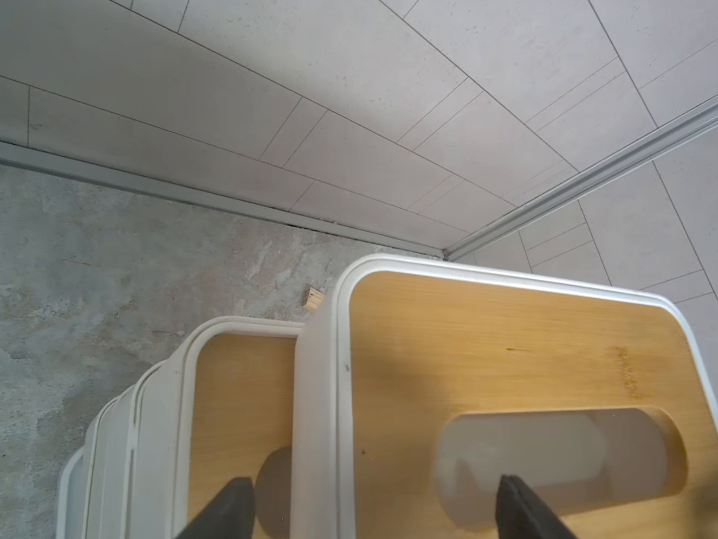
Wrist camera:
Could you estimate how far the surface at (64, 476) is from the camera, in cm? Tell me briefly. -> Somewhere near 26.8 centimeters.
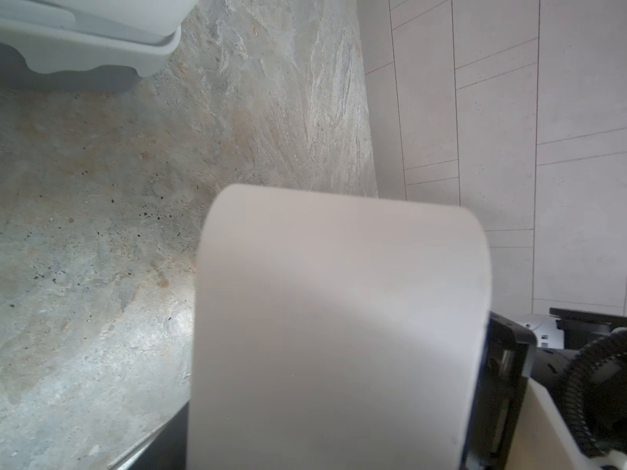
Could you estimate how far the surface at (587, 63) is from the camera, in cm? Tell me briefly. -> Somewhere near 49.7 centimeters.
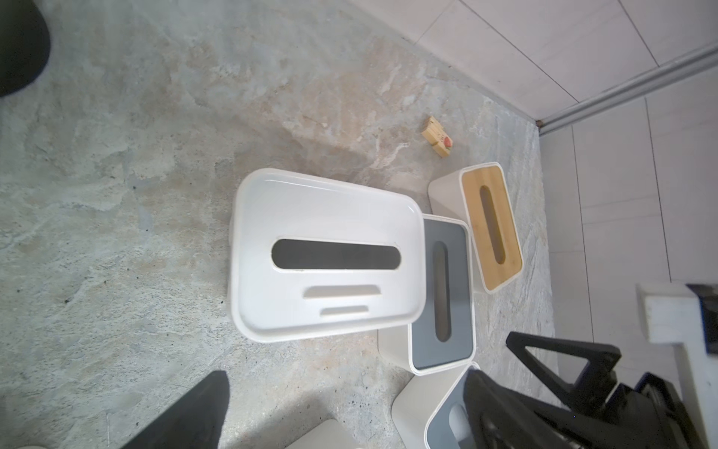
Could you estimate how far the surface at (500, 388) is from the camera, in cm? Tell me briefly. -> Somewhere near 8.1 centimeters.
